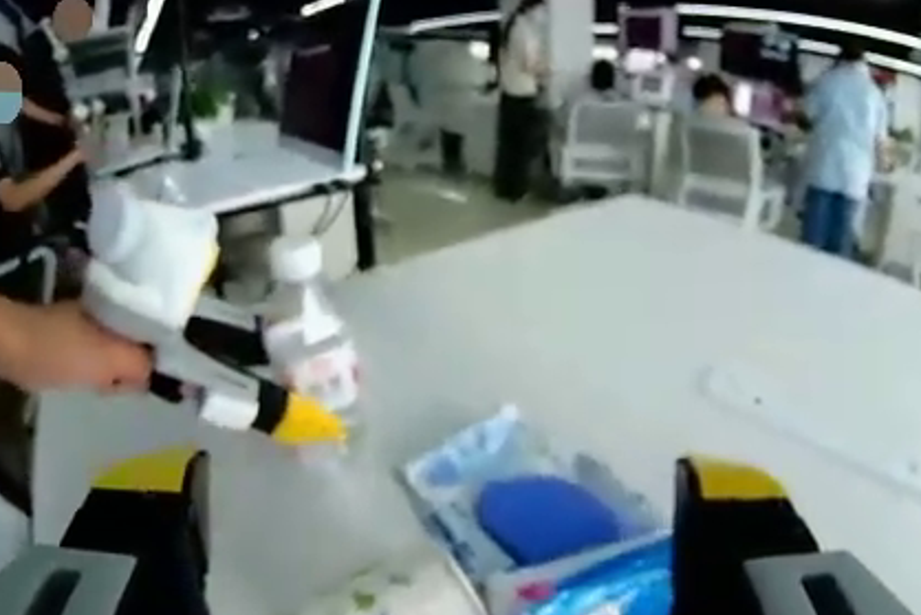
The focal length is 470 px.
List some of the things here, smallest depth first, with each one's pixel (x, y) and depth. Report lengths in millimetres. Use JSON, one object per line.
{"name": "blue oval object", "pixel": [536, 521], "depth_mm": 262}
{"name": "clear plastic bottle", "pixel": [311, 349], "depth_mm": 278}
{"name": "blue white plastic packet", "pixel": [448, 486], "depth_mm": 298}
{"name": "white desk", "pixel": [241, 168], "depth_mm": 667}
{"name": "white chair", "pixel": [721, 170], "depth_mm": 2035}
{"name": "green potted plant", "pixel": [210, 104], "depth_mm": 2569}
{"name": "white chair", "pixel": [602, 144], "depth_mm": 2879}

